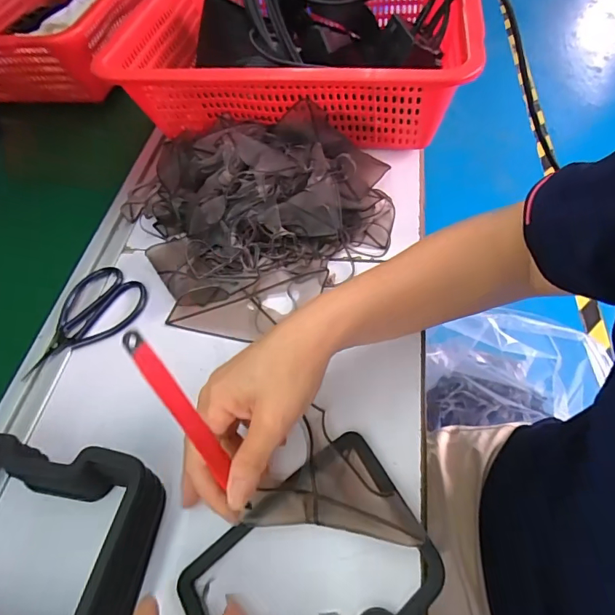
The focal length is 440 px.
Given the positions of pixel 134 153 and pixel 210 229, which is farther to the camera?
pixel 134 153

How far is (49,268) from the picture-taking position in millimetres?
795

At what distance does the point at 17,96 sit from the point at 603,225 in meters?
0.737

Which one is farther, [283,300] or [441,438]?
[441,438]

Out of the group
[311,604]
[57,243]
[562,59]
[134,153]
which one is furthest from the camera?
[562,59]

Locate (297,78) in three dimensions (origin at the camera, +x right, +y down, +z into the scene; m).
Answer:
(-0.009, -0.213, 0.382)

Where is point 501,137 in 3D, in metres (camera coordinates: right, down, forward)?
(0.687, -0.603, 1.454)

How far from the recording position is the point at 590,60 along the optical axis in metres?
1.553

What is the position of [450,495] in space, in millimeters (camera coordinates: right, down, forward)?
(148, 190, 473)

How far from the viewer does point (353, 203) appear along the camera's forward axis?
42.2 cm

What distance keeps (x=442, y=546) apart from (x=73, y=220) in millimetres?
722

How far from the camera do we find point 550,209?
298 millimetres

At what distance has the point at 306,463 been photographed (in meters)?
0.325

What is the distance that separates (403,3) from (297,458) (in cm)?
56.2

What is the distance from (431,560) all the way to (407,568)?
1.7cm

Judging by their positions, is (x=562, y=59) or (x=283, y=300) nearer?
(x=283, y=300)

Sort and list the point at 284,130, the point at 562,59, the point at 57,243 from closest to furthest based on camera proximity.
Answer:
1. the point at 284,130
2. the point at 57,243
3. the point at 562,59

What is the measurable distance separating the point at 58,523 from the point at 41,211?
0.577 meters

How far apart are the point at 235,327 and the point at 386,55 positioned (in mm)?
351

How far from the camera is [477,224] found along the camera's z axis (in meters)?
0.330

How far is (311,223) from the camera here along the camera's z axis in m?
0.417

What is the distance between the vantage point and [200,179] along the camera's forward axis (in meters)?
0.436

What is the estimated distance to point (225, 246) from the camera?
431 millimetres
